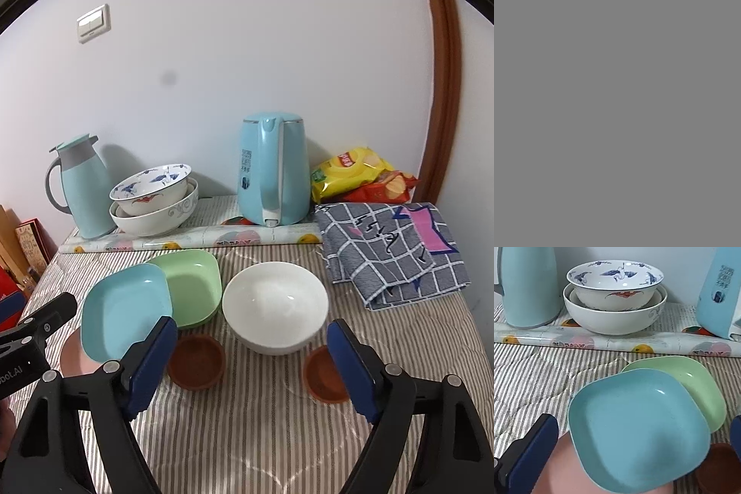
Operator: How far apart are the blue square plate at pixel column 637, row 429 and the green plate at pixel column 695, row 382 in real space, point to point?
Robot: around 14.0 centimetres
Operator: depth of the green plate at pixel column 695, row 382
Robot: around 33.9 centimetres
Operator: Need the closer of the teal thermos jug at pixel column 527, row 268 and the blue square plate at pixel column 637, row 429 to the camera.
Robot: the blue square plate
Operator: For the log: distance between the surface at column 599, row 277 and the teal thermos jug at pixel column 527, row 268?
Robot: around 16.4 centimetres
